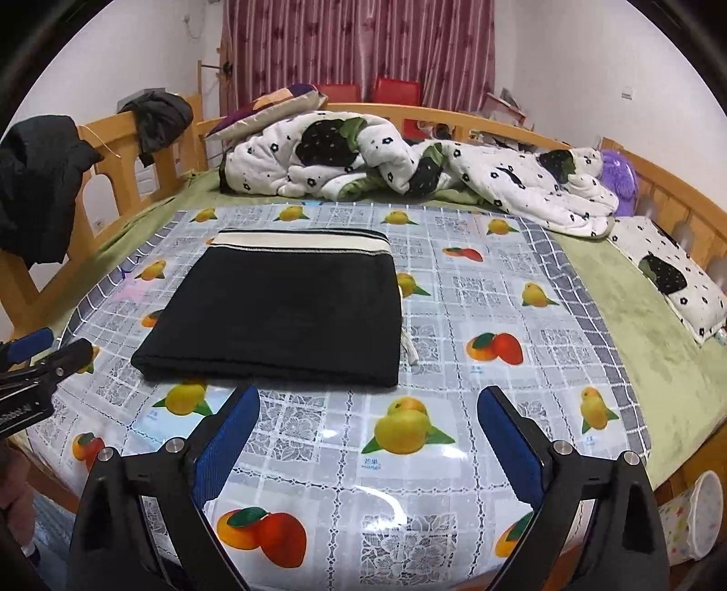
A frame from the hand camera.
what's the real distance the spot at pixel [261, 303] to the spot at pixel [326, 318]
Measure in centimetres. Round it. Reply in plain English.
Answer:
A straight line from the spot at pixel [261, 303] to the spot at pixel [326, 318] would be 9 centimetres long.
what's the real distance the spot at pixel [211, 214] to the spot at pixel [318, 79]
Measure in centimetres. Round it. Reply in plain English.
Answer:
A straight line from the spot at pixel [211, 214] to the spot at pixel [318, 79] would be 196 centimetres long.
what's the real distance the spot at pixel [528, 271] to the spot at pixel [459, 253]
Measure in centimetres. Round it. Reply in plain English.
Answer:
A straight line from the spot at pixel [528, 271] to the spot at pixel [459, 253] would be 15 centimetres long.
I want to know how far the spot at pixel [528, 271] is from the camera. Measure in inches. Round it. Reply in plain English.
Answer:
The camera sees the spot at pixel [528, 271] at a depth of 19 inches.
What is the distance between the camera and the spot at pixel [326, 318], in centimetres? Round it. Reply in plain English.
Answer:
From where the picture was taken, the spot at pixel [326, 318] is about 33 centimetres away.
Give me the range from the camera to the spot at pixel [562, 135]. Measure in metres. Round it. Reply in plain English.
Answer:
The distance between the lens and the spot at pixel [562, 135] is 1.28 metres.
